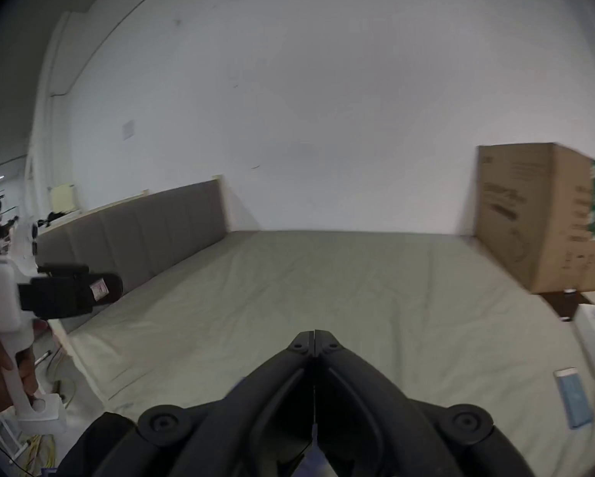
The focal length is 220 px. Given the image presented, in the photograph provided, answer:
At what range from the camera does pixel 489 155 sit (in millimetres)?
702

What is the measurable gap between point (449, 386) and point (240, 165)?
1.389 meters

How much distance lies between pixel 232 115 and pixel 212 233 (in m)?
0.736

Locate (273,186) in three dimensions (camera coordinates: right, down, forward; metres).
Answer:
(-0.144, -0.306, 1.256)

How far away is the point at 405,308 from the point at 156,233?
3.365 feet

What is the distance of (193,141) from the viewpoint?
1.328 meters

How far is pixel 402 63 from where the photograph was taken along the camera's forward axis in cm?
78.5

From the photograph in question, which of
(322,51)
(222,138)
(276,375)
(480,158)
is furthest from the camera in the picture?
(222,138)

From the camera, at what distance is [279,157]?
46.59 inches

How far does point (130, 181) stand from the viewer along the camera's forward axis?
5.553 feet

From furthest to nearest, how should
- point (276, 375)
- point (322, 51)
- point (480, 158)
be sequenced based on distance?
point (322, 51), point (480, 158), point (276, 375)

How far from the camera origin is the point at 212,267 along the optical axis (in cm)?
90.0

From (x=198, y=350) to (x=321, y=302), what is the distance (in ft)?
1.155

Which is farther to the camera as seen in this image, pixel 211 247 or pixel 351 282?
pixel 211 247

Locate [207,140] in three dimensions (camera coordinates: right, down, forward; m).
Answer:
(-0.609, -0.652, 1.291)

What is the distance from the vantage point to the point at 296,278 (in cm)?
74.2

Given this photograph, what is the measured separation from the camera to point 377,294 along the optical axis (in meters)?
0.599

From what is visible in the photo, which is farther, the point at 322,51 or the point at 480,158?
the point at 322,51

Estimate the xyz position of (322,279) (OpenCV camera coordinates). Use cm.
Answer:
(8.2, 13.7, 71.3)

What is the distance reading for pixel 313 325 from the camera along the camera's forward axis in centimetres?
50.7

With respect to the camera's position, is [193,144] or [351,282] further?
[193,144]

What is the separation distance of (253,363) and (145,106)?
2.078 metres

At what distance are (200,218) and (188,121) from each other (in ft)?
2.488
